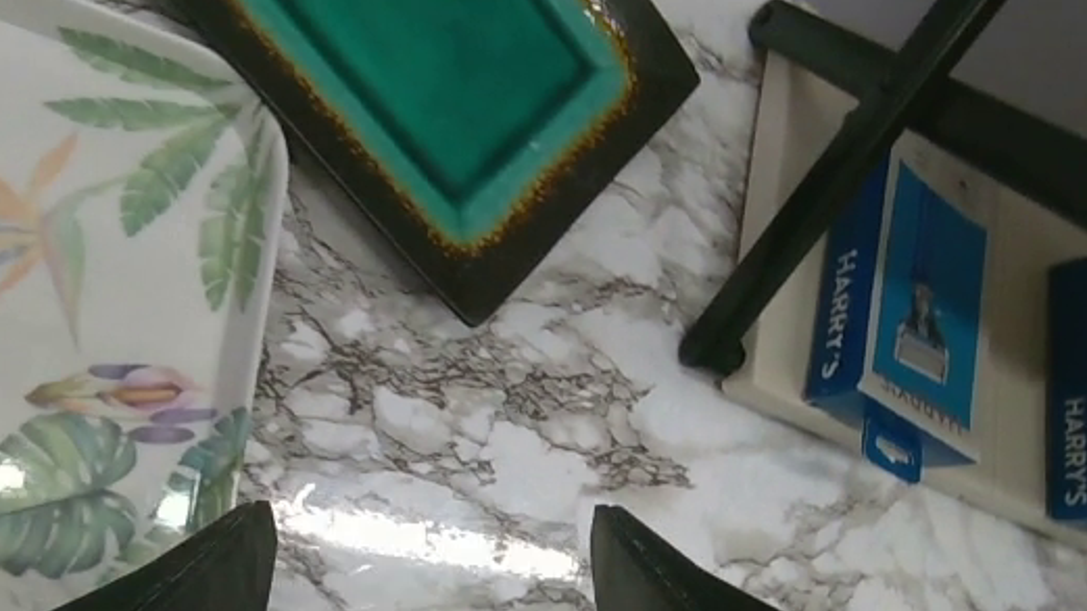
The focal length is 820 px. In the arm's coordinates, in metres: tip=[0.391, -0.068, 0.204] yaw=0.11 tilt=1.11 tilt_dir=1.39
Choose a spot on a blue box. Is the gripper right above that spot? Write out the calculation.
Blue box: pixel (900, 353)
Going straight down, the gripper lands at: (208, 541)
Gap right in the image ≈ 0.344 m
Gap up in the image ≈ 0.101 m
Image right, in the arm's axes = (cos(yaw), sin(yaw)) = (cos(0.11), sin(0.11)) = (0.994, 0.110)
Image up, in the arm's axes = (-sin(yaw), cos(yaw)) = (-0.110, 0.994)
Move = gap right × image right + gap up × image up = 0.344 × (0.994, 0.110) + 0.101 × (-0.110, 0.994) = (0.331, 0.138) m
New position = tip + move = (0.391, -0.068) + (0.331, 0.138) = (0.722, 0.070) m
Distance to move = √(0.331² + 0.138²) = 0.359 m
Lined up (within 0.02 m)? 0.359 ≥ 0.02, so no
